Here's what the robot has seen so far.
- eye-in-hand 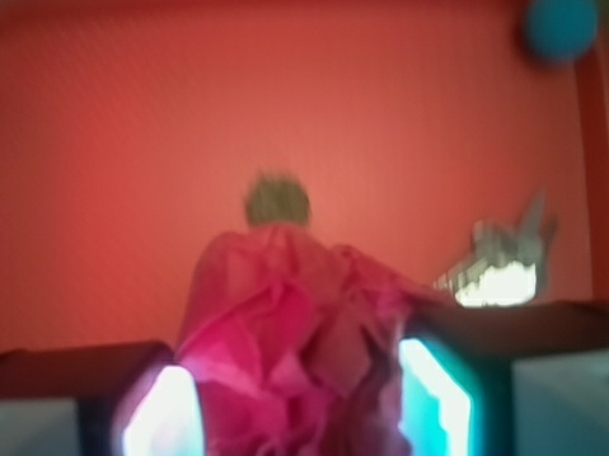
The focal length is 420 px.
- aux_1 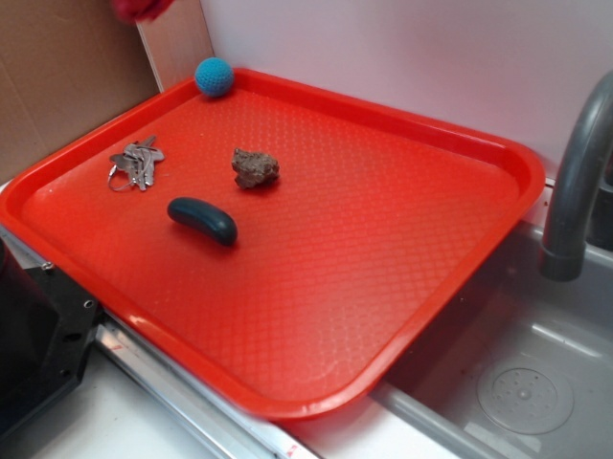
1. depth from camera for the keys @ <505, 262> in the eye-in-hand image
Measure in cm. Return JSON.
{"value_cm": 25.1}
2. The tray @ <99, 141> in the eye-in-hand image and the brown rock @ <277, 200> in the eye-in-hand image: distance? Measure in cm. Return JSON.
{"value_cm": 11.6}
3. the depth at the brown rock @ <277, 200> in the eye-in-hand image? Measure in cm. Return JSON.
{"value_cm": 25.2}
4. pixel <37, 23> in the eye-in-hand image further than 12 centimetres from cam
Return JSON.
{"value": true}
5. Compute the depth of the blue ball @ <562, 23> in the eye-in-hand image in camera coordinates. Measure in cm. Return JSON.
{"value_cm": 23.5}
